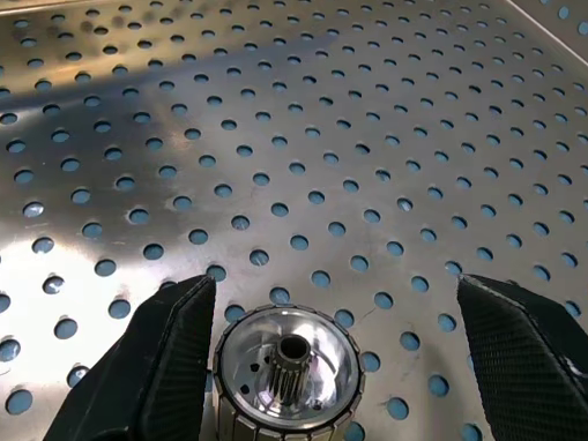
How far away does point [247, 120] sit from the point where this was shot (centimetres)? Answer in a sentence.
From the lens, point [247, 120] is about 18.0 centimetres away.
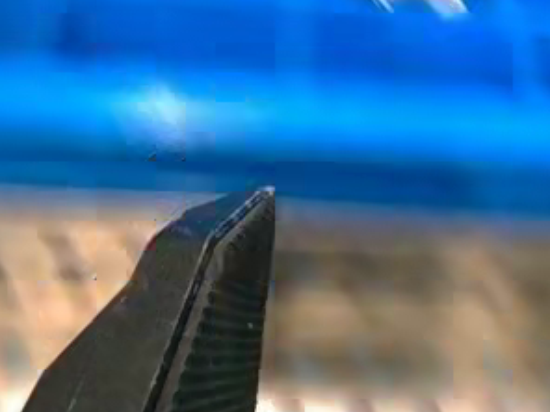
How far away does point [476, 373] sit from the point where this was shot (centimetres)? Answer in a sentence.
From the lens, point [476, 373] is about 15.2 centimetres away.
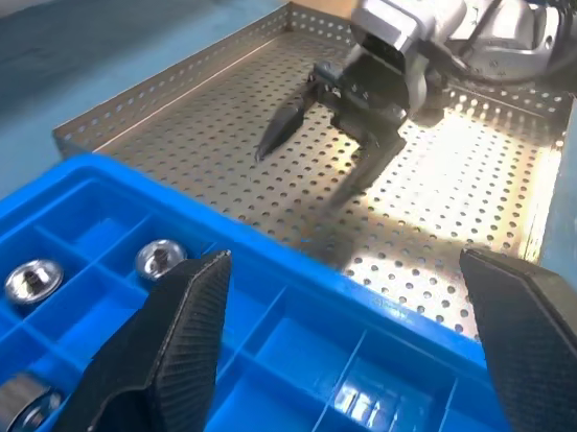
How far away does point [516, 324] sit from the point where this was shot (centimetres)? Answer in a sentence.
From the lens, point [516, 324] is about 7.6 centimetres away.
